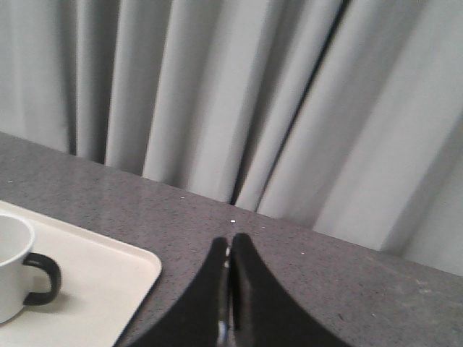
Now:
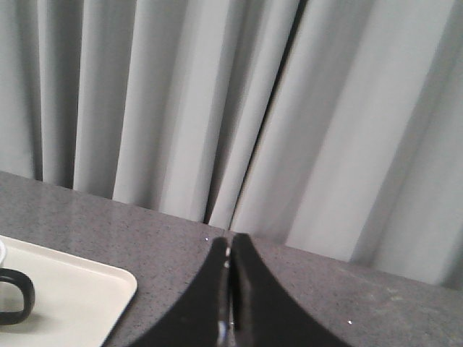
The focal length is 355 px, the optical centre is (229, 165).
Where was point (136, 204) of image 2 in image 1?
[165, 182]
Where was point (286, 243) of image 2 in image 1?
[314, 229]
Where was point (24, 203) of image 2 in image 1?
[58, 178]
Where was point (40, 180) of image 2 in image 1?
[73, 154]
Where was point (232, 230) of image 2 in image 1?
[259, 212]
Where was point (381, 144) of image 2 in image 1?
[423, 132]
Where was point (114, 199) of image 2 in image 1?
[144, 176]
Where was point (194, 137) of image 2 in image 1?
[223, 118]
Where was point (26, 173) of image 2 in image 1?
[61, 146]
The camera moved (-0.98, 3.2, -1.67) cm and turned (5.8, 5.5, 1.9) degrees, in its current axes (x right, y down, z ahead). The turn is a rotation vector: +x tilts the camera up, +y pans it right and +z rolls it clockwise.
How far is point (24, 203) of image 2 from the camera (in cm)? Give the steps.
Match in image 1: (58, 178)
Lens distortion: small
Without the rotation = (58, 178) rotated by (-5.8, -5.5, -1.9) degrees = (13, 223)
Shift in y = 223 - 203 = 20 px
Pixels from centre = 223 - 165 = 58 px
Depth = (focal length · move down - pixels from centre · move ahead) / shift = (355 · 3.2 - 58 · (-1.67)) / 20 = (1136 - (-96.86)) / 20 = 1232.86 / 20 = 61.6 cm
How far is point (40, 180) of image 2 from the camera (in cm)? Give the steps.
Match in image 1: (73, 154)
Lens distortion: small
Without the rotation = (73, 154) rotated by (-5.8, -5.5, -1.9) degrees = (30, 196)
Shift in y = 196 - 180 = 16 px
Pixels from centre = 196 - 165 = 31 px
Depth = (focal length · move down - pixels from centre · move ahead) / shift = (355 · 3.2 - 31 · (-1.67)) / 16 = (1136 - (-51.77)) / 16 = 1187.77 / 16 = 74.2 cm
